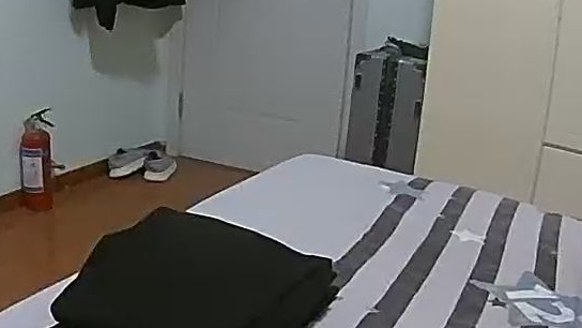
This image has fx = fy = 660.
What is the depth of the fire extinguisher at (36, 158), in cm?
243.1
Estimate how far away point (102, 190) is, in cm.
264.9
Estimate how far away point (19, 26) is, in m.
2.16
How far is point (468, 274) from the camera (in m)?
0.95
